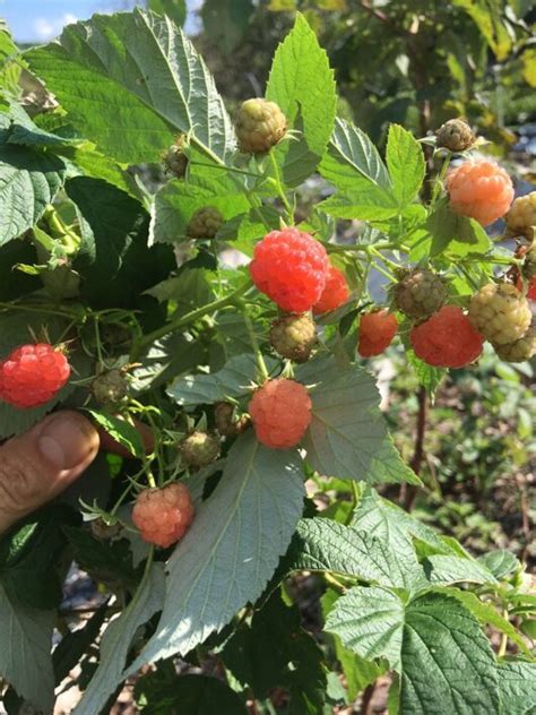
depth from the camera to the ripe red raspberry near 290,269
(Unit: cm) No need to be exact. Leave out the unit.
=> 31
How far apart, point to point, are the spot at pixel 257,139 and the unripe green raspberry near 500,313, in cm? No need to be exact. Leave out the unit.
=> 8
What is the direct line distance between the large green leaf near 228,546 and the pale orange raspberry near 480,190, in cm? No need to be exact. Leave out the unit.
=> 11
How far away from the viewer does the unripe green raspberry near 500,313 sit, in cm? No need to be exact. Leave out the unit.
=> 31
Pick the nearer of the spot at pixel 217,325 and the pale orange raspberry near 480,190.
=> pale orange raspberry near 480,190
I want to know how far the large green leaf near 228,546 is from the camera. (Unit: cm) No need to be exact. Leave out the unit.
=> 32
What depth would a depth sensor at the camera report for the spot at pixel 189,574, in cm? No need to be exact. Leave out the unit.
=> 32
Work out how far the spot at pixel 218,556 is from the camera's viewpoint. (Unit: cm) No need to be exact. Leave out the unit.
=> 32
